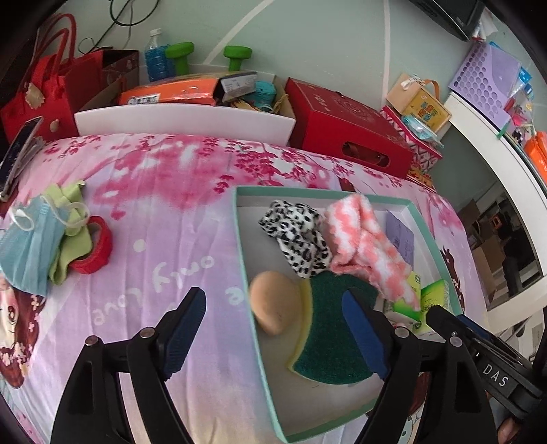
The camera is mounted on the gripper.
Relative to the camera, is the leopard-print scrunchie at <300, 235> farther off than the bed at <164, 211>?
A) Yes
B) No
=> B)
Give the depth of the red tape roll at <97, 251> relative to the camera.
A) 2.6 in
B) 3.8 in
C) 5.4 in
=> C)
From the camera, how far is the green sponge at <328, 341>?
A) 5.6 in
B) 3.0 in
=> A)
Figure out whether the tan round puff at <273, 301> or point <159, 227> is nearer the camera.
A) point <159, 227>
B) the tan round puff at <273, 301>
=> B)
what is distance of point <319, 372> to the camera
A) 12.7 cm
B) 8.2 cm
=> A)
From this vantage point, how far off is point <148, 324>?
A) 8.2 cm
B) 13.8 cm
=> B)
